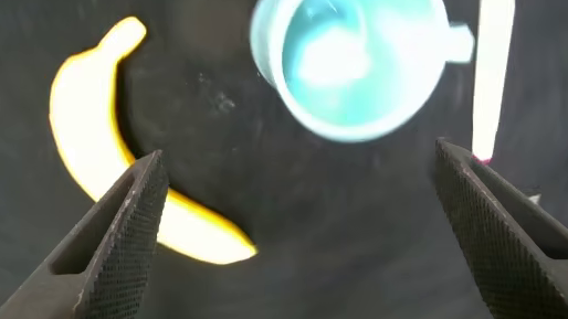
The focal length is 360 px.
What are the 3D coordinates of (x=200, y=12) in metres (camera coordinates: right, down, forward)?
(-0.052, -0.091, 0.221)

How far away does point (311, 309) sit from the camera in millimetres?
338

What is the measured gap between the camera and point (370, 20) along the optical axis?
212 mm

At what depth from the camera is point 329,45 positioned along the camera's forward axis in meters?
0.240

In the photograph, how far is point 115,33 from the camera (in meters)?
0.204

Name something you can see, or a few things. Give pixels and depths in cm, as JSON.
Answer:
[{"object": "mug", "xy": [354, 50], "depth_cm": 23.1}, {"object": "banana", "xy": [83, 127], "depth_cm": 20.3}]

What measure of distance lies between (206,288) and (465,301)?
0.959ft

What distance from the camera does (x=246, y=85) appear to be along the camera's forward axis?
0.245 meters

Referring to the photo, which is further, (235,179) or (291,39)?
(235,179)

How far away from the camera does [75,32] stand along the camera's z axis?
207mm

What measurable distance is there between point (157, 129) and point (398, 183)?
20.1 cm

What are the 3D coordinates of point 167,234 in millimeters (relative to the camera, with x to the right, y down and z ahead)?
(-80, 51, 239)

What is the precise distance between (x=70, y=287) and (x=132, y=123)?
0.184 meters

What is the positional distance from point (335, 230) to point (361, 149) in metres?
0.075

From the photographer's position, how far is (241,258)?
0.900 feet

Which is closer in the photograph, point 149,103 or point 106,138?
point 106,138

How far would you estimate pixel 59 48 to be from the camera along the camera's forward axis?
0.680 ft

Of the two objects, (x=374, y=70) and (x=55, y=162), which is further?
(x=55, y=162)
